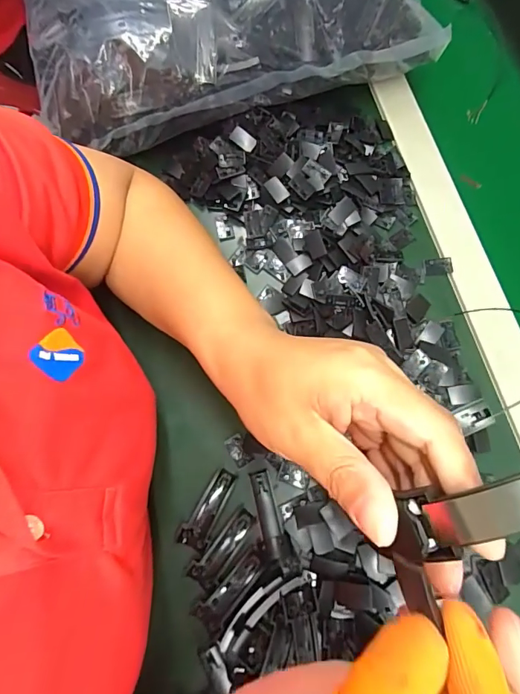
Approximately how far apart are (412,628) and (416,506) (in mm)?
37

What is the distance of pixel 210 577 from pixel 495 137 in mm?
529

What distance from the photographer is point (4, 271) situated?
20.4 cm

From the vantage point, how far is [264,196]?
1.335 feet

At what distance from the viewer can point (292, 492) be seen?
358mm

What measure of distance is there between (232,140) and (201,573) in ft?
1.22

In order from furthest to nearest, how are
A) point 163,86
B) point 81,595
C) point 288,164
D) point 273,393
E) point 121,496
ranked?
point 288,164, point 163,86, point 121,496, point 81,595, point 273,393

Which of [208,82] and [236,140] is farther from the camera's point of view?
[236,140]

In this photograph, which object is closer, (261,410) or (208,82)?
(261,410)

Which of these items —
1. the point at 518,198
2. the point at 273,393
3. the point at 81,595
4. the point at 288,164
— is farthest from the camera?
the point at 518,198

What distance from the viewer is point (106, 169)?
0.31m

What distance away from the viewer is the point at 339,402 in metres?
0.18

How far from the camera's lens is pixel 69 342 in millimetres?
237

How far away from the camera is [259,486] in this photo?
1.171 ft

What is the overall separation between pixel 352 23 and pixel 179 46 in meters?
0.15

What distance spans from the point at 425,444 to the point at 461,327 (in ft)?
0.78

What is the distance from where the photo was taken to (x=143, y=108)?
1.167 ft

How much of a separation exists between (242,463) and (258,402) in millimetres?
170

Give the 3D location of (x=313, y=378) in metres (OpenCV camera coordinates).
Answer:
(0.024, 0.012, 0.189)

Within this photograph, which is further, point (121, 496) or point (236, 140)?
point (236, 140)

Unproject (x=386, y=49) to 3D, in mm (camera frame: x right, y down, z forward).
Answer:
(121, -283, 375)

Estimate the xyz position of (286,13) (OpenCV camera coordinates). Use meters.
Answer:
(0.023, -0.285, 0.338)

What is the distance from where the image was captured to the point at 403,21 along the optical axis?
36.8cm
